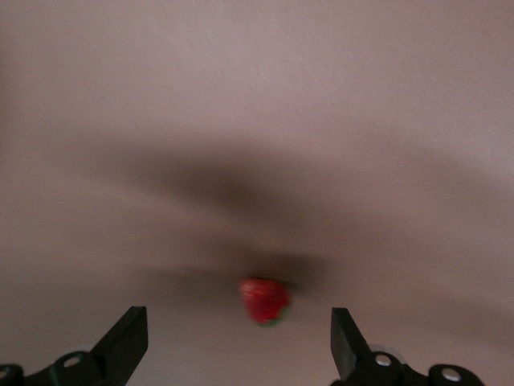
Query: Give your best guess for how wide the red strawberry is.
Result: 3.1 cm
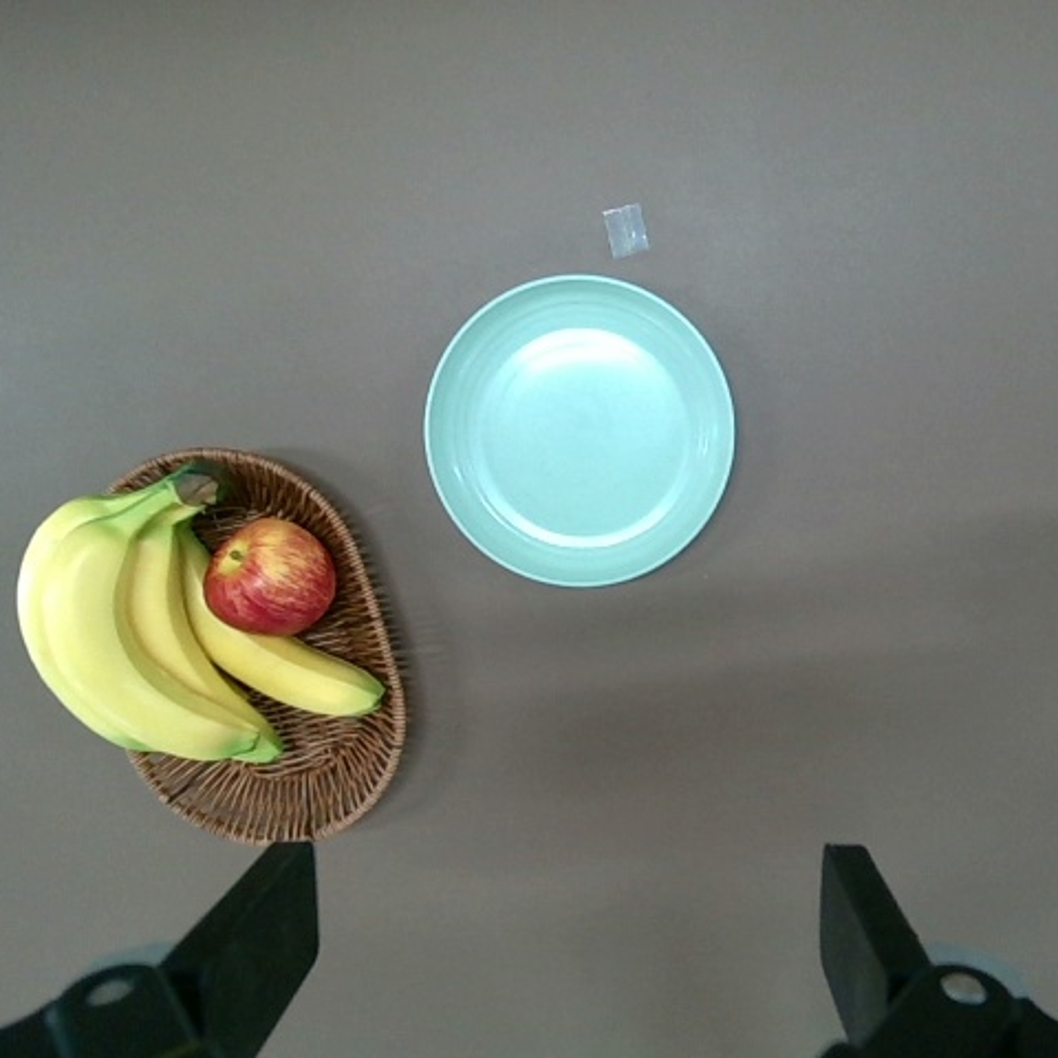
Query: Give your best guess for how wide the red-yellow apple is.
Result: 7.5 cm
